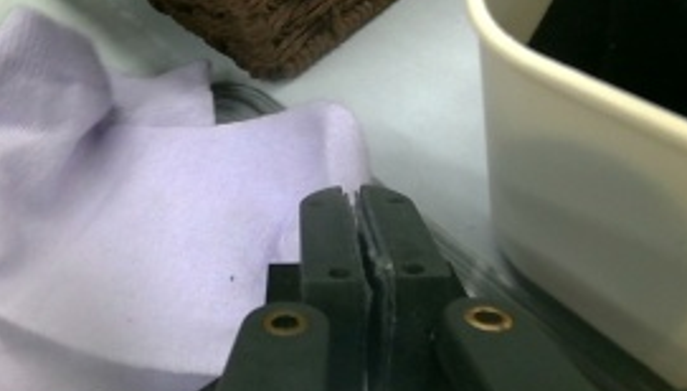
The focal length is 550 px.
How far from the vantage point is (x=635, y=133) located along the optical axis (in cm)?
7.7

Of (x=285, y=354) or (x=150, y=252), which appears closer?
(x=285, y=354)

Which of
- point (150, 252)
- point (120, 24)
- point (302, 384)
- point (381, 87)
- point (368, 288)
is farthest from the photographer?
point (120, 24)

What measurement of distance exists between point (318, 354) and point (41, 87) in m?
0.137

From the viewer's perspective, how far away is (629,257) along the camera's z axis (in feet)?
0.324

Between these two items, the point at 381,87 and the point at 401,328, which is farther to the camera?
the point at 381,87

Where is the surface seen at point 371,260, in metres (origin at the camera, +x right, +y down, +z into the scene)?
(0.004, 0.010, 0.085)

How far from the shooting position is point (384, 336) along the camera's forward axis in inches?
3.07

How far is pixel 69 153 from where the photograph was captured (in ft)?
0.527

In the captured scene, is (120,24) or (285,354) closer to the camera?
(285,354)

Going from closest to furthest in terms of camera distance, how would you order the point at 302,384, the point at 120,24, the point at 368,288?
the point at 302,384
the point at 368,288
the point at 120,24

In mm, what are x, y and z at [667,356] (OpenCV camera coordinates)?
(64, 32, 113)

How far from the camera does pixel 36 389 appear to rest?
11.8 cm

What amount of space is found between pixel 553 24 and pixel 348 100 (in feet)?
0.282

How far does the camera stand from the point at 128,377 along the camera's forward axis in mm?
112

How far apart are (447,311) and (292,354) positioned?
0.072 feet

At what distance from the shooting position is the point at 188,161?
16.7 centimetres

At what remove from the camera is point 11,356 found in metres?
0.130

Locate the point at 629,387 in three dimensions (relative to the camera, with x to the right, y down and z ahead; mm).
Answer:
(55, 37, 109)

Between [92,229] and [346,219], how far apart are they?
0.099 meters

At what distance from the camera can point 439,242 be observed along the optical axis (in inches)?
6.08

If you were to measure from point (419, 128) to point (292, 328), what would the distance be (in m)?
0.125

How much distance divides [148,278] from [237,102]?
84 millimetres
